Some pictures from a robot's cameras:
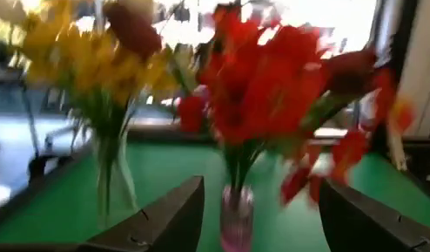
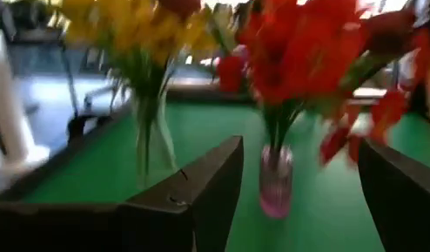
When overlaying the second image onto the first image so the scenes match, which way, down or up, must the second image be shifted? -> down
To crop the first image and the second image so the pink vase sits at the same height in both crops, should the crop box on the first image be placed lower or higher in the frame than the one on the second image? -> lower
